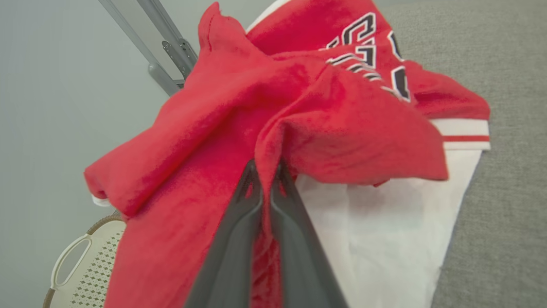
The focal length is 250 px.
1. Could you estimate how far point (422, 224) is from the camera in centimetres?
12.2
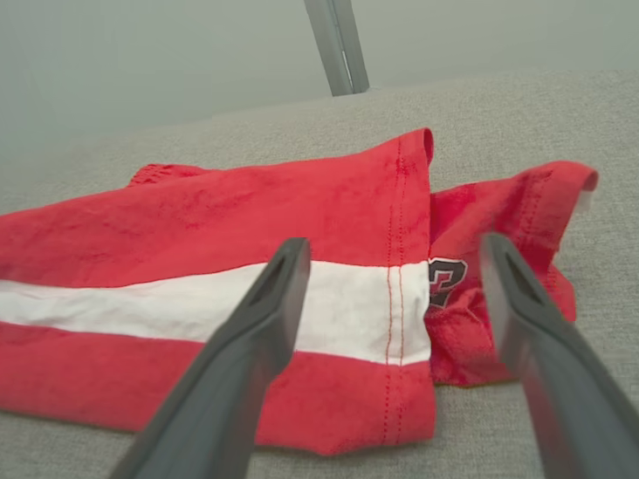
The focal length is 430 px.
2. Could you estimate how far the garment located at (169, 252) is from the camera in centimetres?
23.5
